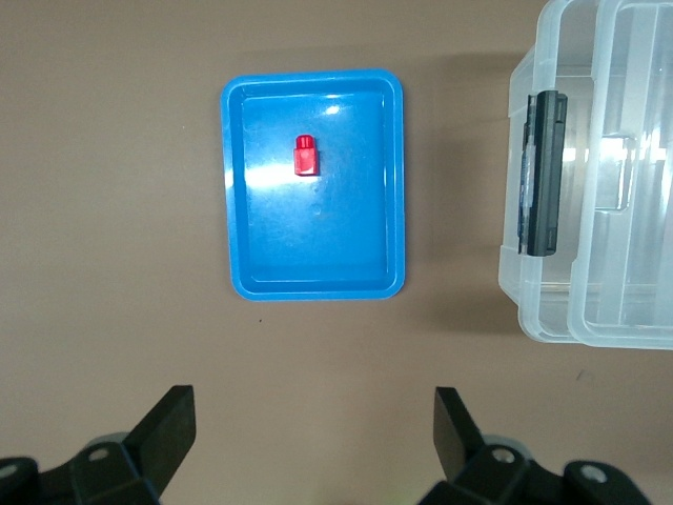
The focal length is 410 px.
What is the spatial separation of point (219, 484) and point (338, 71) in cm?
70.9

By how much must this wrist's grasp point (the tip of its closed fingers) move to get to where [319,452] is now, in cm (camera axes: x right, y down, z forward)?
(-2.5, 27.1, 52.7)

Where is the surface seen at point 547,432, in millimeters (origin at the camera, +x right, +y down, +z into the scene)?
(343, 290, 667)

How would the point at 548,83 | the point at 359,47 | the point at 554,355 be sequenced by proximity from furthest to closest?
the point at 554,355
the point at 359,47
the point at 548,83

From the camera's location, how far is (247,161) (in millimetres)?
628

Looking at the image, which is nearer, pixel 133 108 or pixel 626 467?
pixel 133 108

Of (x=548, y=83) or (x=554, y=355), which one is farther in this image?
(x=554, y=355)

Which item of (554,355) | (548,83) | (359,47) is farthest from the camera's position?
(554,355)

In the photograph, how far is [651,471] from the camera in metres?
0.668

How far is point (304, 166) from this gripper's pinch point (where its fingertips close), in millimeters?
480

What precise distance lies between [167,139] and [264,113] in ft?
0.517

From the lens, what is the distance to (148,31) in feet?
1.996

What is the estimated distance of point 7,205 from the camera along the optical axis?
2.150ft

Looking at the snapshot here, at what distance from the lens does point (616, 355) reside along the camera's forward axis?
25.35 inches

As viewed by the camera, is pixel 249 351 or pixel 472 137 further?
pixel 249 351

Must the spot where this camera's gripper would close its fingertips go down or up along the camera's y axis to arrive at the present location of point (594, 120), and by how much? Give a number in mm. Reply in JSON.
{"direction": "up", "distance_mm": 205}

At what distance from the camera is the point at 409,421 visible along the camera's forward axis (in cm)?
67.5

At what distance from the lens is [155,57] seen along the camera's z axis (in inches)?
24.14

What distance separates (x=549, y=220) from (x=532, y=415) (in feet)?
1.243

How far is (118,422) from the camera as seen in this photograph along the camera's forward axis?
2.299ft

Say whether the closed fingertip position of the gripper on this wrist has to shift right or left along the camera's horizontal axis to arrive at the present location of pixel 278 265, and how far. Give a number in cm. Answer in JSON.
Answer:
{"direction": "left", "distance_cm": 8.8}

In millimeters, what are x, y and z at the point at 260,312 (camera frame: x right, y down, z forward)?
(-129, 91, 661)

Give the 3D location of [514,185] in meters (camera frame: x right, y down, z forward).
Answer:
(0.260, -0.106, 0.603)

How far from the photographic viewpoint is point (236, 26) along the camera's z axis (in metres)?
0.602

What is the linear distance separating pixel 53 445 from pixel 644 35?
1.056 m

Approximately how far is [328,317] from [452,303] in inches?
7.80
